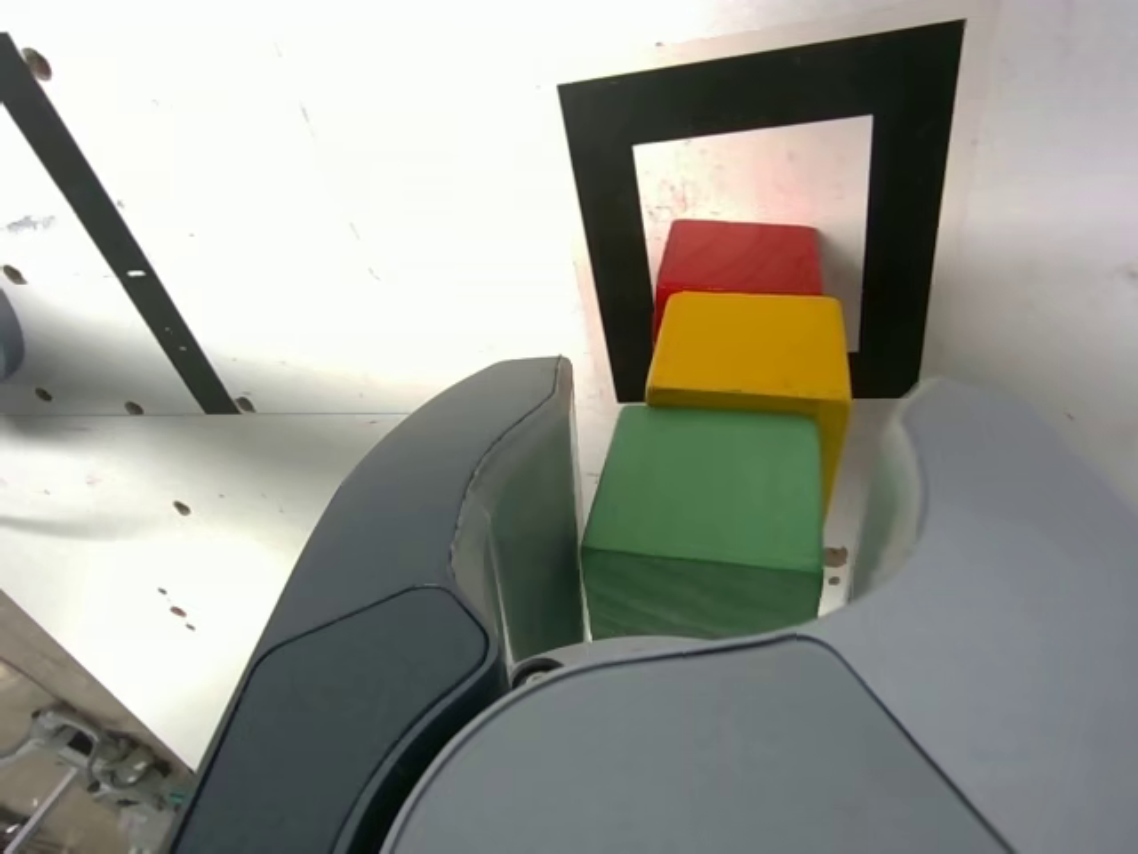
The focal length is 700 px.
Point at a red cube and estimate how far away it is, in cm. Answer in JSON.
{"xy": [738, 257], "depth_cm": 18.2}
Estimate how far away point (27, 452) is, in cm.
36.4
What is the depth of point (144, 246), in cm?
25.5
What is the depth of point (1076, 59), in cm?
15.6
